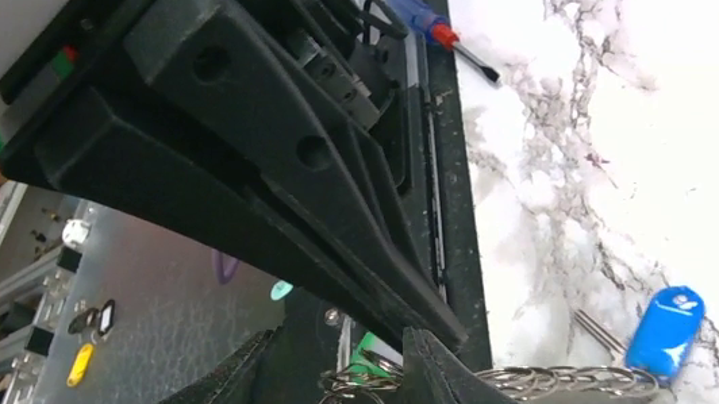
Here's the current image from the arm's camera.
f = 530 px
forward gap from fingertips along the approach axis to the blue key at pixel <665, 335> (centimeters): 4.2
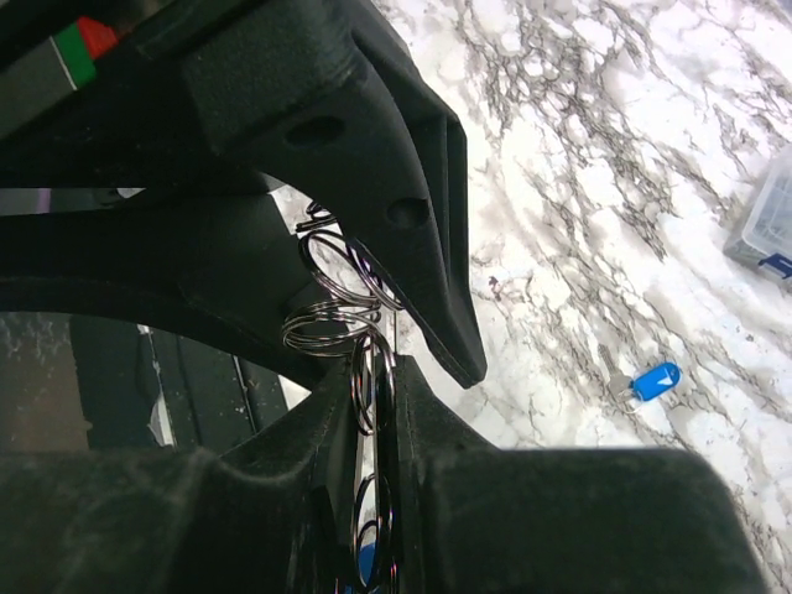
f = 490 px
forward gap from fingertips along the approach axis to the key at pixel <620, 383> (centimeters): 13.6
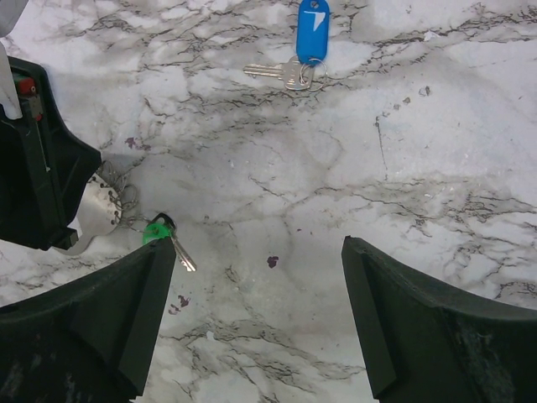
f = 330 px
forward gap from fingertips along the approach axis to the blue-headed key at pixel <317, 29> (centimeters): 16.0
